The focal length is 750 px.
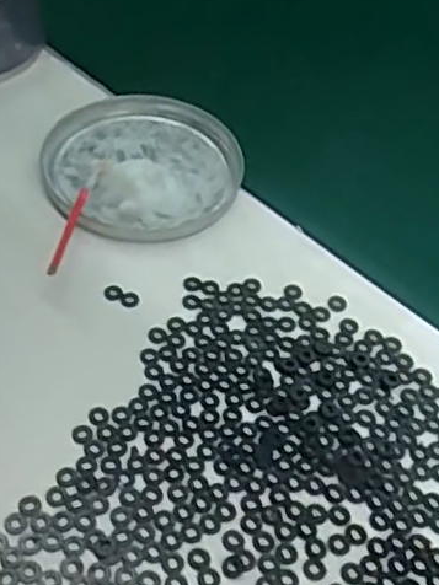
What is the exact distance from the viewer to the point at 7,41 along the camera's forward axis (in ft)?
1.713

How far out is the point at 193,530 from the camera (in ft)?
1.137

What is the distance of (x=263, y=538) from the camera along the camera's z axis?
34.8cm

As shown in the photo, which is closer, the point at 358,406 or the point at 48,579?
the point at 48,579

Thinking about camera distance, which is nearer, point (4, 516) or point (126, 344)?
point (4, 516)

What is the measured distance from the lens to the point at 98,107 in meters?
0.526

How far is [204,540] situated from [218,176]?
0.840 ft

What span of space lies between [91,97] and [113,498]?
0.993ft

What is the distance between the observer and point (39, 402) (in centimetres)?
38.2

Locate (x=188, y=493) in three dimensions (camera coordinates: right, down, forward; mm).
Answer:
(-15, 98, 359)

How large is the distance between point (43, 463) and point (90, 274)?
0.124 meters

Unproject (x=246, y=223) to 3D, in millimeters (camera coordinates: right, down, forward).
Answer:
(16, -42, 479)

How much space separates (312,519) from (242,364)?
0.305 ft

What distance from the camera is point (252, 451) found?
0.377 meters

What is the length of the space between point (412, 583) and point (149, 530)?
12.3cm

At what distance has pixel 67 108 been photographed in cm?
52.7

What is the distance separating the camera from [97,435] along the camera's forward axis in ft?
1.219

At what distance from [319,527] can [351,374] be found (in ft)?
0.308

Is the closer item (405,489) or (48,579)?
(48,579)

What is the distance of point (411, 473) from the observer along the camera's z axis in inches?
15.03

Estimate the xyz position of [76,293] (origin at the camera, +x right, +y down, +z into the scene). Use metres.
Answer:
(-0.082, 0.001, 0.428)
